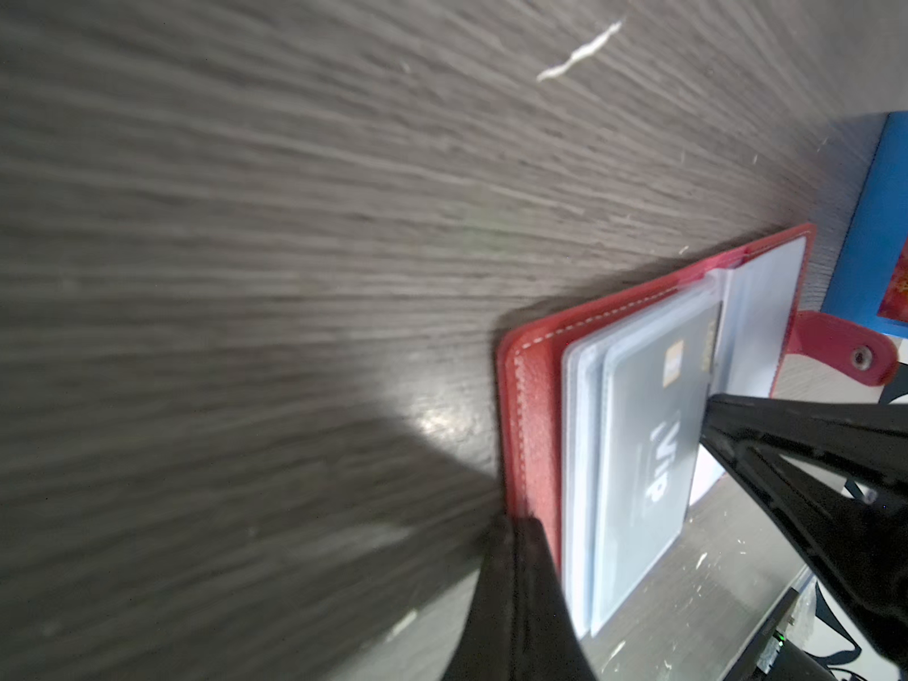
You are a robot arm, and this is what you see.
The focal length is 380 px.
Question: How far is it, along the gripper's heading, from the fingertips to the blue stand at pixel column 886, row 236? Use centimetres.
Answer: 13.3 cm ahead.

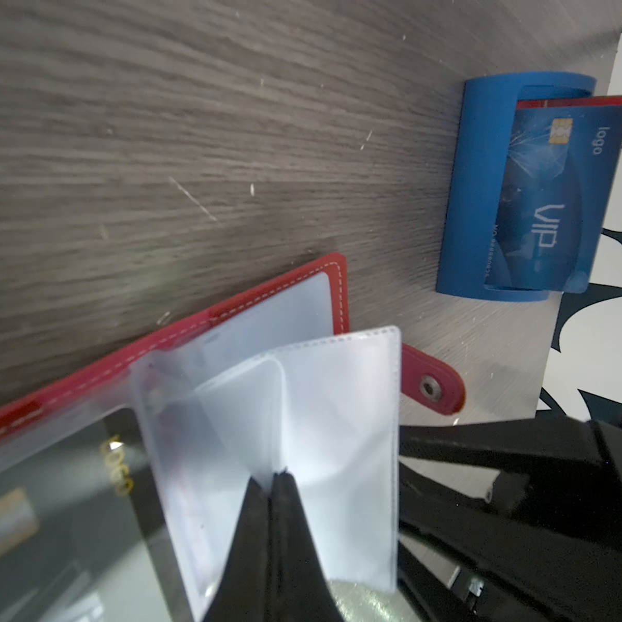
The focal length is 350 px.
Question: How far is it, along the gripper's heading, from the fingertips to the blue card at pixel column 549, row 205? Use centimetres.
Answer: 11.2 cm ahead.

